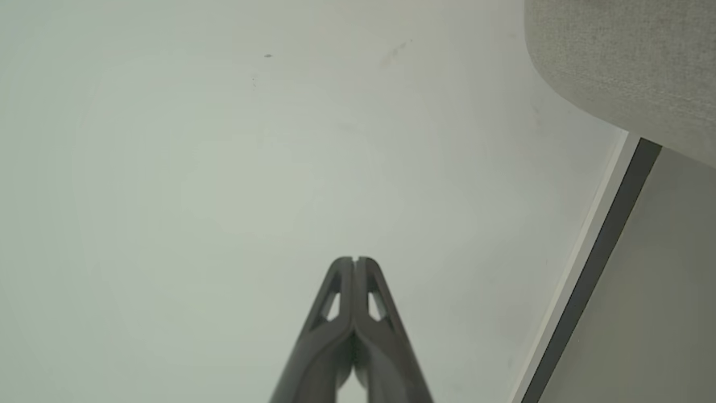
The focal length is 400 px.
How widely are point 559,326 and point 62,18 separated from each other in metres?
0.906

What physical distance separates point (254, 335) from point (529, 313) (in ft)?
1.702

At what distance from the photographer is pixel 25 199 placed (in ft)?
1.952

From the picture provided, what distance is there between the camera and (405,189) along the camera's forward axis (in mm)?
612

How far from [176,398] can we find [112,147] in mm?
531

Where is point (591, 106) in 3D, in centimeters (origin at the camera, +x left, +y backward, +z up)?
(-19.3, -33.3, 7.8)

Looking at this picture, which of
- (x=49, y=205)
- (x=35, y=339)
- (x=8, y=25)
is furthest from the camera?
(x=35, y=339)

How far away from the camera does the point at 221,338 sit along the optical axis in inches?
28.33

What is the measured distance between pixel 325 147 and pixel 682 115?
1.406 feet

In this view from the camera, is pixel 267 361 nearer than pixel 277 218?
No

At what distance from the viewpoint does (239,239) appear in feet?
2.089

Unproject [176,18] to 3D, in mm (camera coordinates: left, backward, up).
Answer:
(226, -512, 226)

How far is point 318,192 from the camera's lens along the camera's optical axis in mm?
609

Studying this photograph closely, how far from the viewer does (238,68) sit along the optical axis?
1.763 feet

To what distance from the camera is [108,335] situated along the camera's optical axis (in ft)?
2.318

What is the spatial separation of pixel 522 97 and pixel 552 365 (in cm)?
54.5

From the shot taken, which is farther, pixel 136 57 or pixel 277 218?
pixel 277 218

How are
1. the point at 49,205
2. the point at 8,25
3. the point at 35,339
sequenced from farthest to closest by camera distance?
the point at 35,339 > the point at 49,205 > the point at 8,25

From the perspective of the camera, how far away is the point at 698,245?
51.9cm

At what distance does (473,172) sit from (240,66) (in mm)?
360

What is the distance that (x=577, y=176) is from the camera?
61.2 centimetres

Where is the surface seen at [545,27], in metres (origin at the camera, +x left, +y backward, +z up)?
(-0.157, -0.343, 0.145)

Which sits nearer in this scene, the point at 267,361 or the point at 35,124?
the point at 35,124
